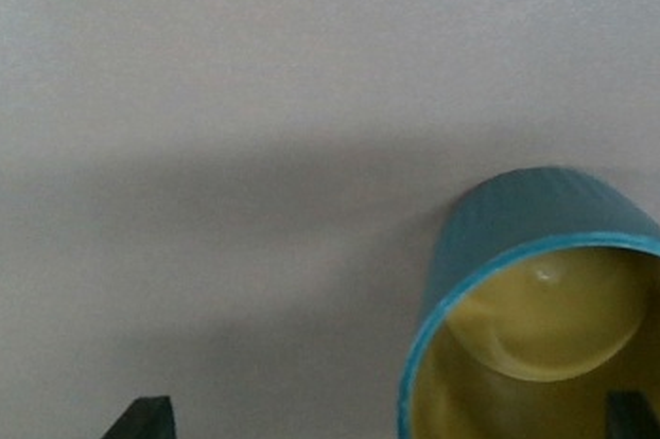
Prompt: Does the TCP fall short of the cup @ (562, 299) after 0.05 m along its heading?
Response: yep

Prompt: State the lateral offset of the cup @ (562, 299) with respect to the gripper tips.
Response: Approximately 5.1 cm right.

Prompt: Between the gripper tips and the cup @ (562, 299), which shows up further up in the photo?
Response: The cup @ (562, 299) is further up in the photo.

